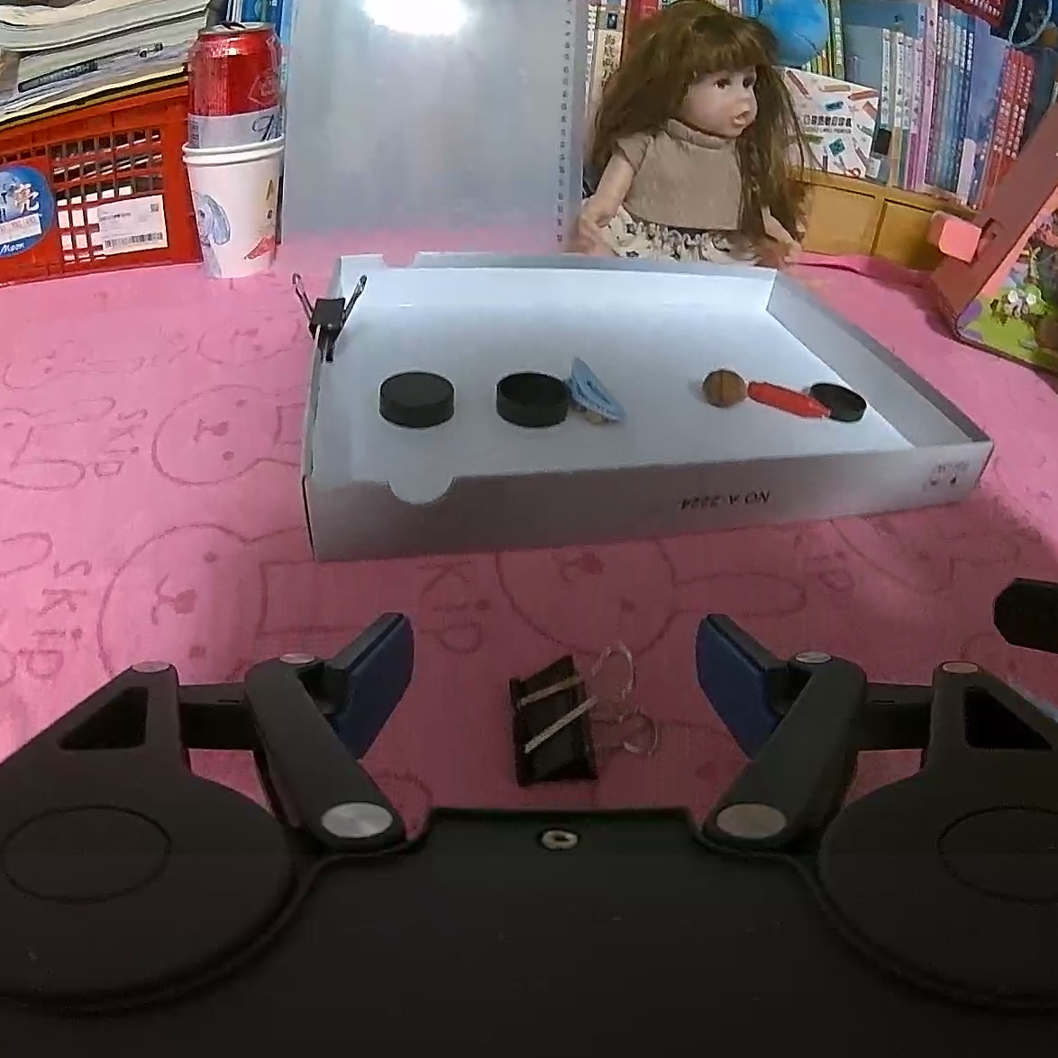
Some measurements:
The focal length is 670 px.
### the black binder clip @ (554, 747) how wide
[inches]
0.8

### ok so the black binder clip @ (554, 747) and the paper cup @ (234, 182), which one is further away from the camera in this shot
paper cup

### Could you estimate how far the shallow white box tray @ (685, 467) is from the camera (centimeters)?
23.0

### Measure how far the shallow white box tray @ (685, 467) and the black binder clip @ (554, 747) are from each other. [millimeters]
108

